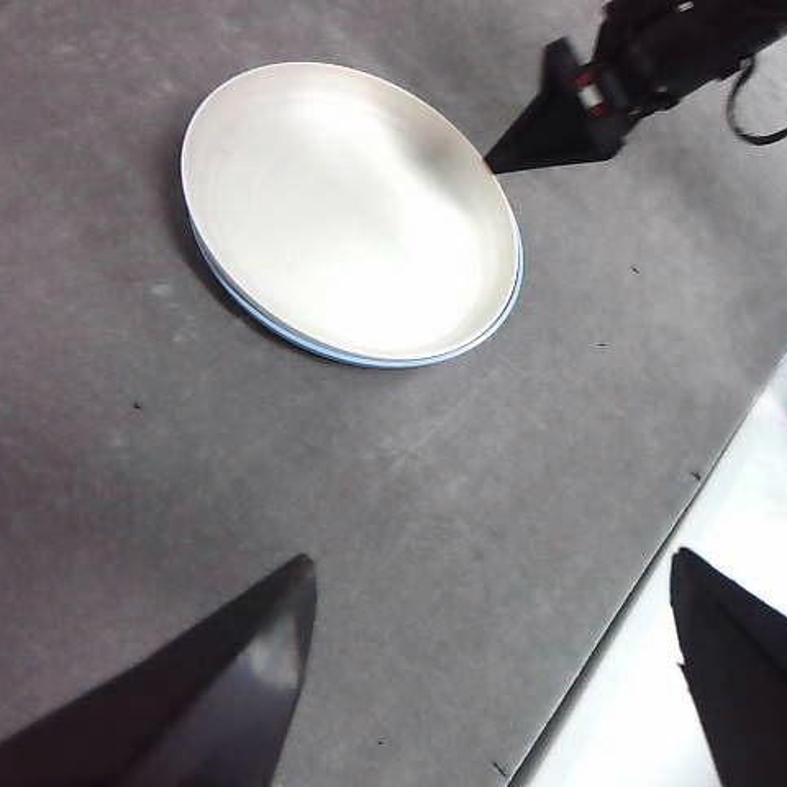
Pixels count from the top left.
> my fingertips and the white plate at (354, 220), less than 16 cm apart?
no
